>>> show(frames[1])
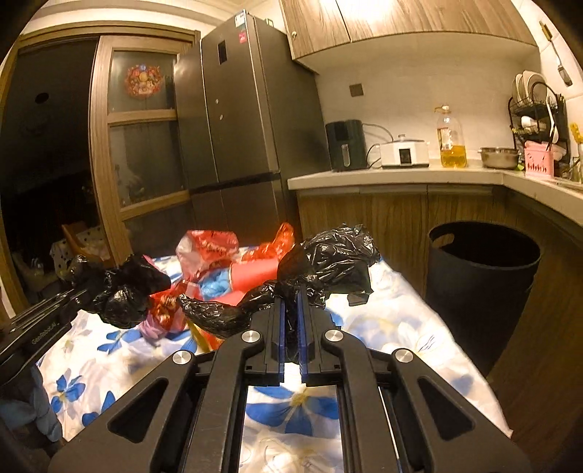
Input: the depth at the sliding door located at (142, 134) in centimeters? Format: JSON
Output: {"estimate_cm": 111.1}
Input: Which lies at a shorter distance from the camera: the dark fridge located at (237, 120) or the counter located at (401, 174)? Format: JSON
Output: {"estimate": "counter"}
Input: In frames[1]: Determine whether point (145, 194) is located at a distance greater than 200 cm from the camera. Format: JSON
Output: {"estimate": false}
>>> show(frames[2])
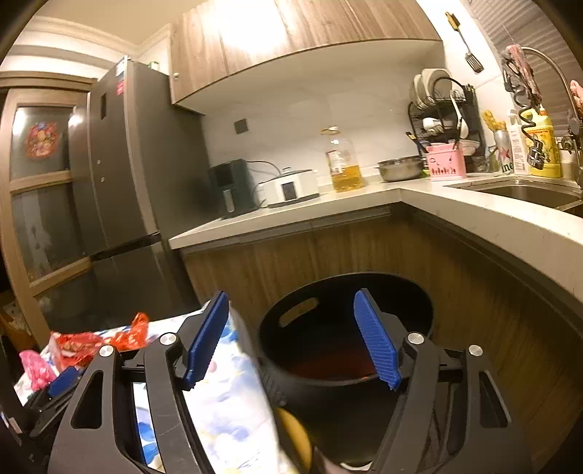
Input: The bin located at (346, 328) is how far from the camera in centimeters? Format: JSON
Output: {"estimate_cm": 36.1}
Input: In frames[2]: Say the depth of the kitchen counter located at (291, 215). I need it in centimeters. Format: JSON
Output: {"estimate_cm": 80.0}
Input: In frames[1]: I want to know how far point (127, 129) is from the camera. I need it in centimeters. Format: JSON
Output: {"estimate_cm": 100.6}
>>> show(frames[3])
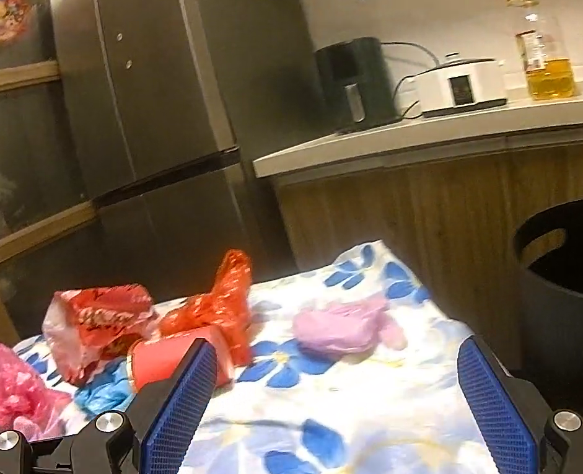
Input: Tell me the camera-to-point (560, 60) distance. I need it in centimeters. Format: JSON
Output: {"estimate_cm": 81.8}
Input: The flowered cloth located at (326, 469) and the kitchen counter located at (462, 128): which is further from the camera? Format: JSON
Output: {"estimate": "kitchen counter"}
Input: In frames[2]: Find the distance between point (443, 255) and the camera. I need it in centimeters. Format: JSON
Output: {"estimate_cm": 46.2}
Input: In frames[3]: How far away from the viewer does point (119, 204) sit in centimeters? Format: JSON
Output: {"estimate_cm": 122.1}
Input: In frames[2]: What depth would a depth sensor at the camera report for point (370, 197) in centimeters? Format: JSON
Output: {"estimate_cm": 72.6}
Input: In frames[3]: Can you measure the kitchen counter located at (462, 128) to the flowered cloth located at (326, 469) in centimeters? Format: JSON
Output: {"estimate_cm": 73.6}
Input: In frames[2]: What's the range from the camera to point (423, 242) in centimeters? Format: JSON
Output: {"estimate_cm": 61.3}
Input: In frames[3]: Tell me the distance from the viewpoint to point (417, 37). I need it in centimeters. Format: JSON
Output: {"estimate_cm": 118.9}
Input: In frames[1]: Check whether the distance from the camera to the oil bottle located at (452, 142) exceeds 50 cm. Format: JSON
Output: {"estimate": true}
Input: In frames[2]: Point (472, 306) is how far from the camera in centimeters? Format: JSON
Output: {"estimate_cm": 32.4}
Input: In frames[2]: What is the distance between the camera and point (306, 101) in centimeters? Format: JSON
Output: {"estimate_cm": 118.7}
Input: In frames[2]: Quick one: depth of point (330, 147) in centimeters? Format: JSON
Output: {"estimate_cm": 104.7}
